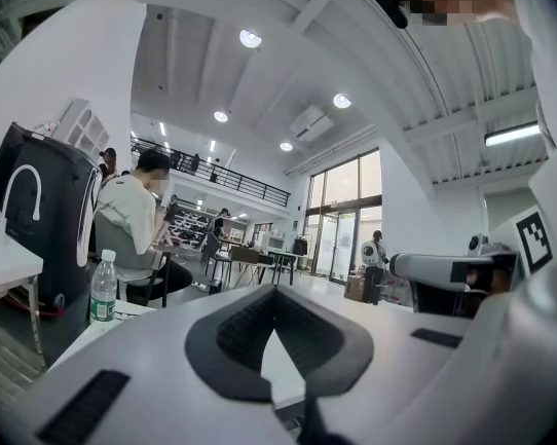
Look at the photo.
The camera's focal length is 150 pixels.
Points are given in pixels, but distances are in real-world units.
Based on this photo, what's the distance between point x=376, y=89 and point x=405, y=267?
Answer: 190.8 centimeters
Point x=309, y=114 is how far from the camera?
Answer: 432.6 centimeters
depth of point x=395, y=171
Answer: 343.1 centimeters
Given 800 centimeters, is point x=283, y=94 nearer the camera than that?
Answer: yes
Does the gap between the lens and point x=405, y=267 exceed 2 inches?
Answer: yes
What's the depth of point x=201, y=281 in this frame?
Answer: 220.8 centimeters
